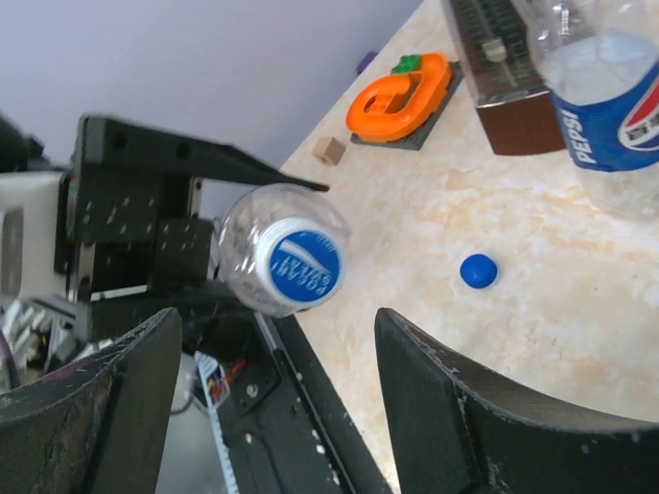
> Is the white cap near <298, 251> more than 3 cm out of line with the gripper's direction of pointing?
No
> Toward the labelled bottle near <593, 47>, does the white cap near <298, 251> need to move up or down in the image?
Up
> The blue cap near <479, 266> is the target. Which way does the white cap near <298, 251> have to move in the image to reach it, right or left?
Right
> The labelled bottle near <593, 47> doesn't move. Which way, right or left, does the white cap near <298, 251> need to travel in the image to reach it?
Right
